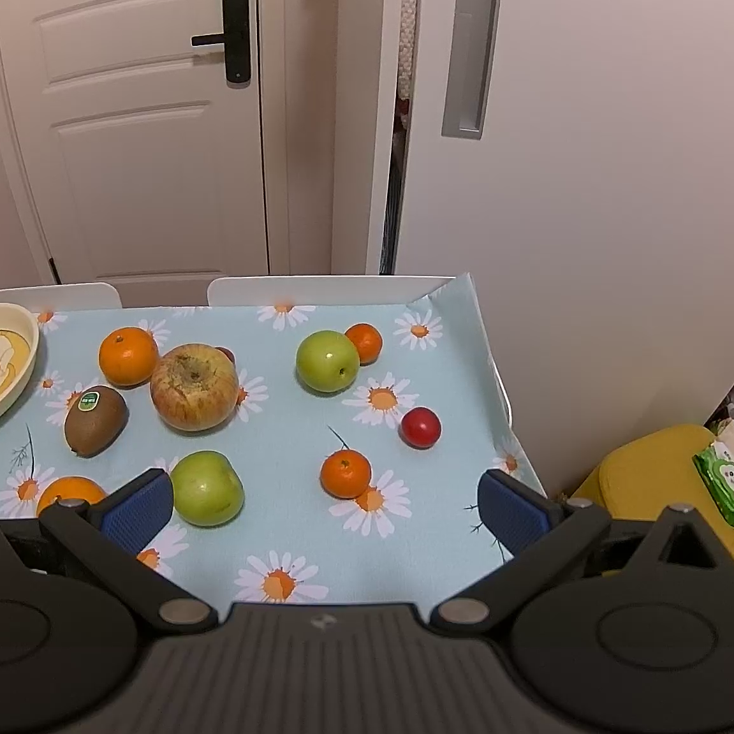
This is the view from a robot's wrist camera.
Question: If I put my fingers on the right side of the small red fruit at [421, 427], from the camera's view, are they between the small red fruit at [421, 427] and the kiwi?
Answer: No.

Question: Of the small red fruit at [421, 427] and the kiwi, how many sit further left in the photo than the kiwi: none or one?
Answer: None.

